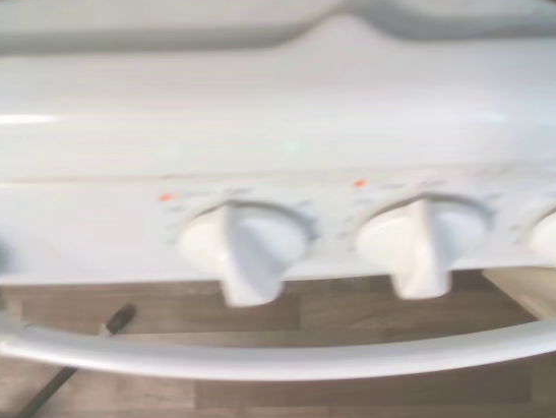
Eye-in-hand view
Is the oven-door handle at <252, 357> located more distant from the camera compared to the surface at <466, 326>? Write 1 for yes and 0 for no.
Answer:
0
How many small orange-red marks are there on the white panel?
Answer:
Two
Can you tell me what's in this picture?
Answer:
It's a view down onto the front of a white stove, with control knobs, a long curved handle and a wood-look floor below.
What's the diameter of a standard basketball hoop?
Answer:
18 inches (about 46 cm)
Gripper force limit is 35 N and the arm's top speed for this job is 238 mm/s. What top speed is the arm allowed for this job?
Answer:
238 mm/s
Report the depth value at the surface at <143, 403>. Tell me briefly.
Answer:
108.6 centimetres, roughly.
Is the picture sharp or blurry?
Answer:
The picture is blurry.
